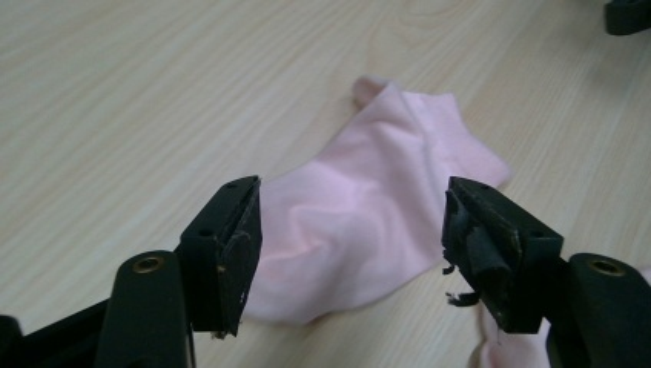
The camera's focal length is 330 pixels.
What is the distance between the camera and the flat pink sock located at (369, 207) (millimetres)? 171mm.
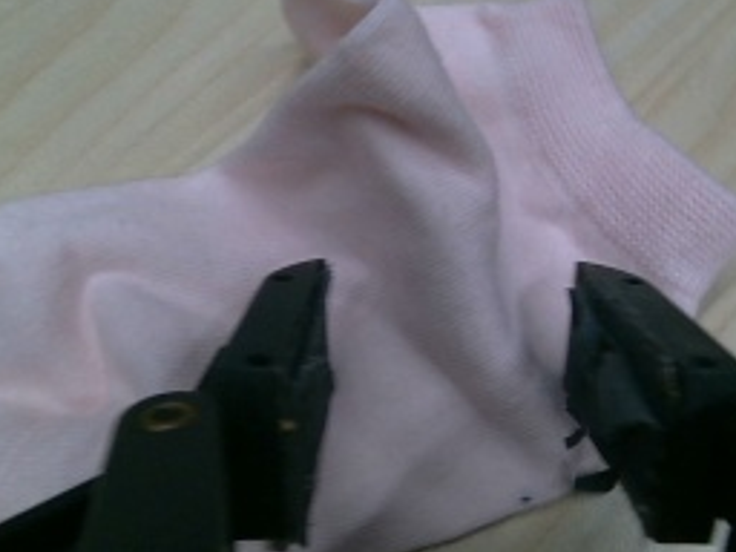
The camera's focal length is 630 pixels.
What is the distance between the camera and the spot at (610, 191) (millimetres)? 119mm.
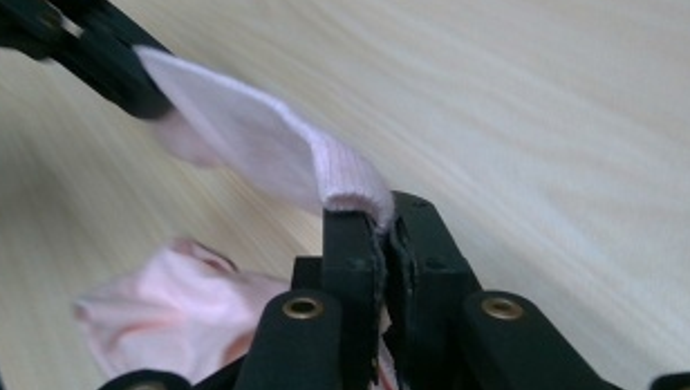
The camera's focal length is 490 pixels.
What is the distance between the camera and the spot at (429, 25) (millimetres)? 263mm.
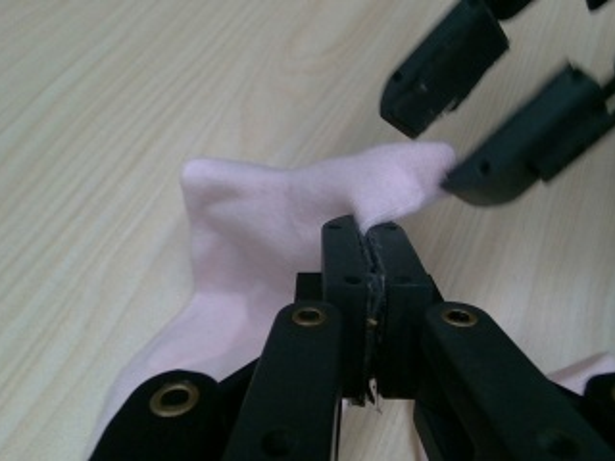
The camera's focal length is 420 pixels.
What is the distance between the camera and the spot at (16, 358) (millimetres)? 160mm.
